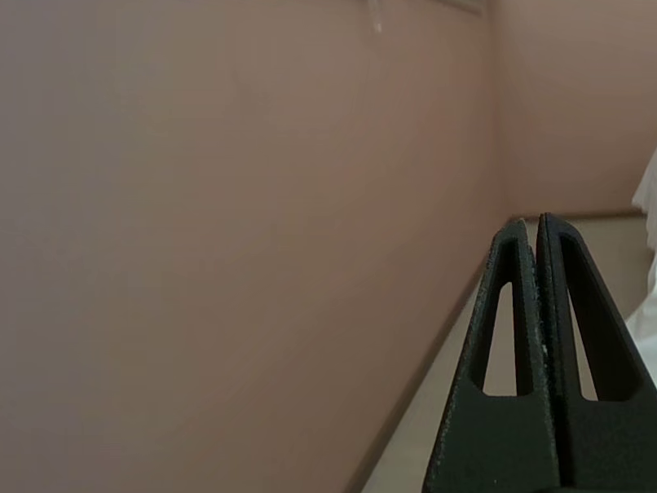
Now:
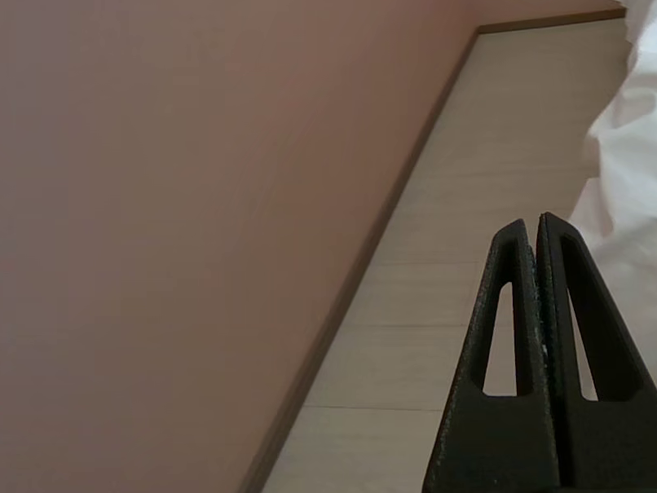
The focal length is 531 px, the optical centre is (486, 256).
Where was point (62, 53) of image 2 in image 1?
[170, 238]
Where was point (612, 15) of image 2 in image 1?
[634, 214]
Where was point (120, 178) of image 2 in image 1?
[186, 344]
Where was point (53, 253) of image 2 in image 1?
[114, 410]
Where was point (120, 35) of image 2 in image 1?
[216, 224]
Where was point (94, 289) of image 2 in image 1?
[138, 448]
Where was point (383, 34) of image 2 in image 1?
[429, 224]
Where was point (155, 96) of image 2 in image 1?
[231, 274]
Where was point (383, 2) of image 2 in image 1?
[432, 197]
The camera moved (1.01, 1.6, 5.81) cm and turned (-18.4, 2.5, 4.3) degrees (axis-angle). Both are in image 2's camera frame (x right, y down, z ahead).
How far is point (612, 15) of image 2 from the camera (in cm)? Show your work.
In image 1: (634, 214)
Lens distortion: small
Corrected for the turn = (634, 214) rotated by (18.4, -2.5, -4.3) degrees = (610, 22)
Parallax in y = 22 - 15 = 7 px, too small to triangulate
Depth by eye ≈ 245.5 cm
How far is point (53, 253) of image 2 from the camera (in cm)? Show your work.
In image 1: (114, 410)
Lens distortion: small
Corrected for the turn = (114, 410) rotated by (18.4, -2.5, -4.3) degrees = (104, 265)
Parallax in x = 104 - 53 = 51 px
Pixels from centre = 104 - 486 = -382 px
Depth = (focal length * move right - pixels from centre * move ahead) / parallax = (531 * 1.01 - (-382) * 5.81) / 51 = (536.31 - (-2219.42)) / 51 = 2755.73 / 51 = 54.0 cm
